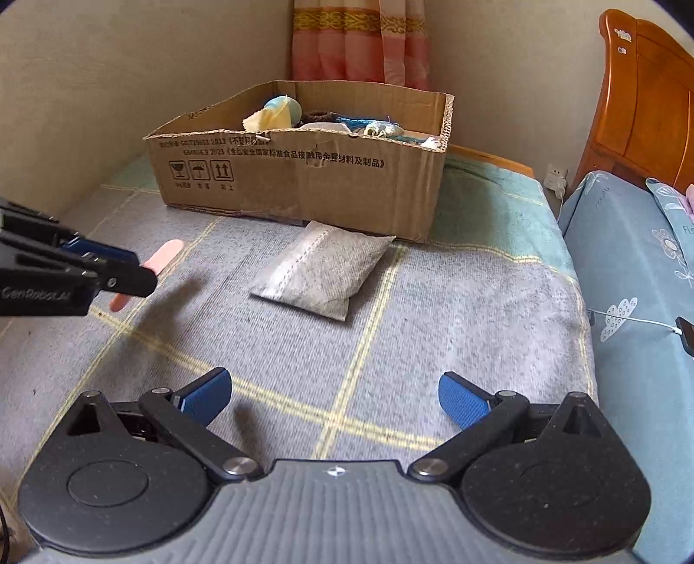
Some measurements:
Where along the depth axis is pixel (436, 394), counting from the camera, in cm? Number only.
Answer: 15.3
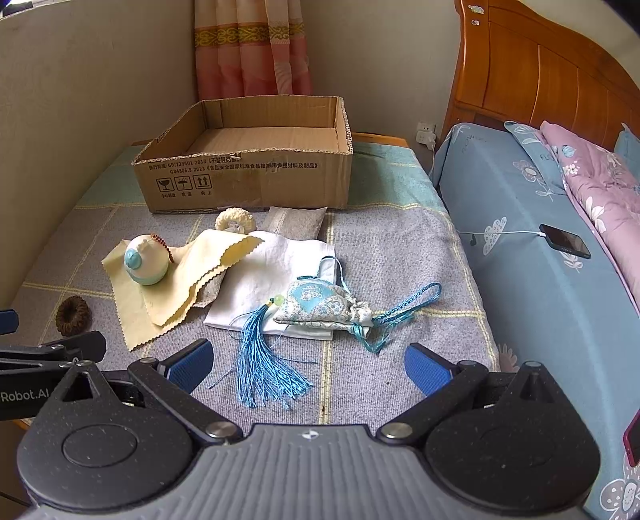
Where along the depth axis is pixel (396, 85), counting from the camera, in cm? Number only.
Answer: 103.7
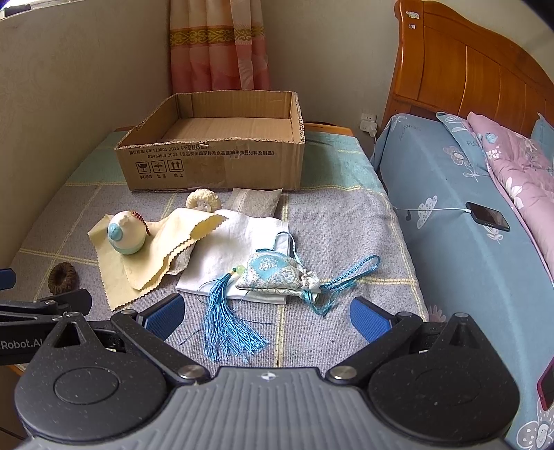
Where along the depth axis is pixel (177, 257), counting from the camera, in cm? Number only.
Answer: 23.7
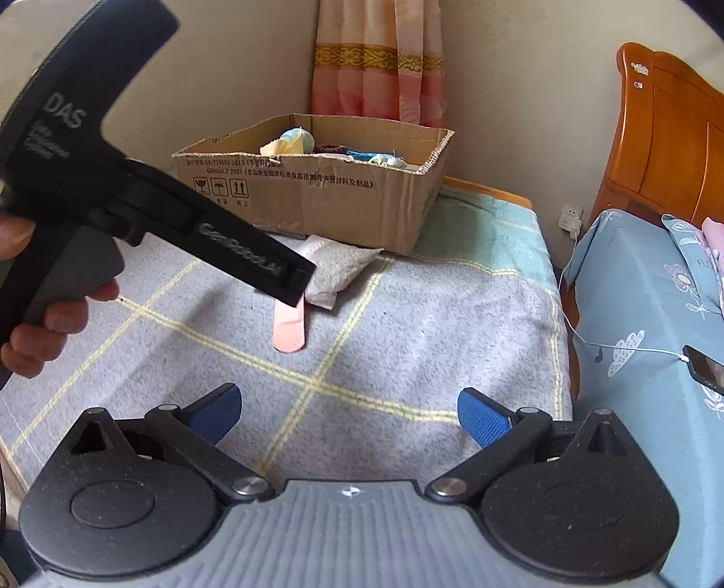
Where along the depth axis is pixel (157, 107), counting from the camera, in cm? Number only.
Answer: 40.2
